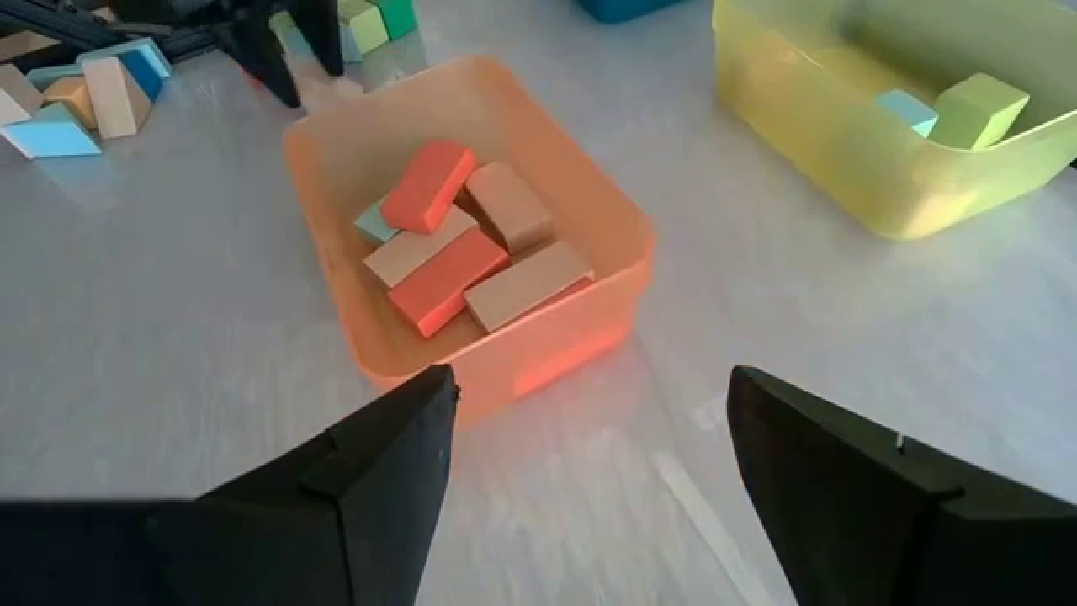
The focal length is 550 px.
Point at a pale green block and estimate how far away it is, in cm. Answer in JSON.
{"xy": [981, 103], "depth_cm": 29.2}
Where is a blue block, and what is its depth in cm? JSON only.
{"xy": [51, 135], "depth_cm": 41.1}
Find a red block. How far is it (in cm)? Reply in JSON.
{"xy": [428, 295], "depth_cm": 27.6}
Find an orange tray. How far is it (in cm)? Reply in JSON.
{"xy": [465, 103], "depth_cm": 32.3}
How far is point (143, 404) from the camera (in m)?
0.280
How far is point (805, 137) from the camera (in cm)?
30.6
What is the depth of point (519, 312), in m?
0.264
